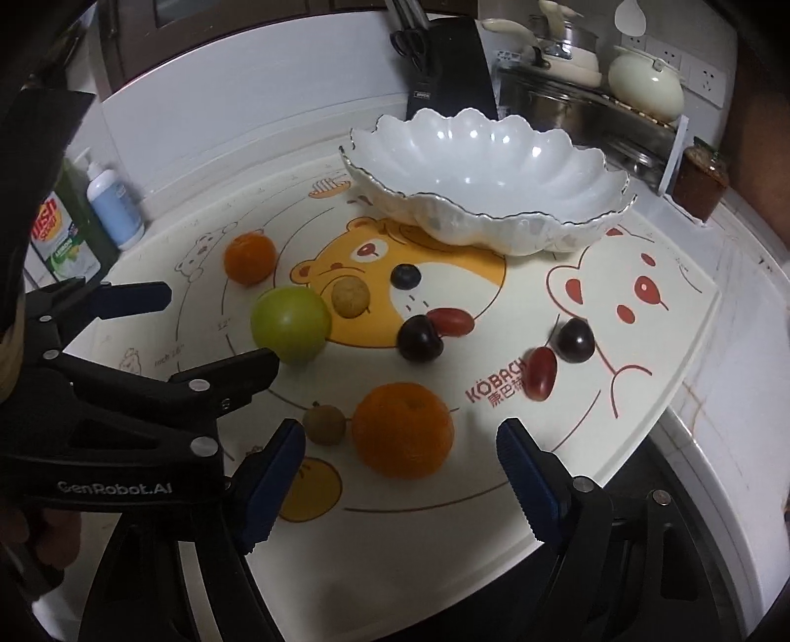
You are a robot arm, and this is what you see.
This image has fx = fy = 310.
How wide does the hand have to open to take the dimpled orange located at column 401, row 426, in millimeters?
Around 46 mm.
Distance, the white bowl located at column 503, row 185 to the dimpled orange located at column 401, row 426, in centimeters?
Around 30.3 cm.
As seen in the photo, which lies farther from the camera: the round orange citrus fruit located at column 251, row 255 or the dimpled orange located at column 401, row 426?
The round orange citrus fruit.
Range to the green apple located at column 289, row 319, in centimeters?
Around 16.1 cm.
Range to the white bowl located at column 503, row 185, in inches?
Around 12.0 in.
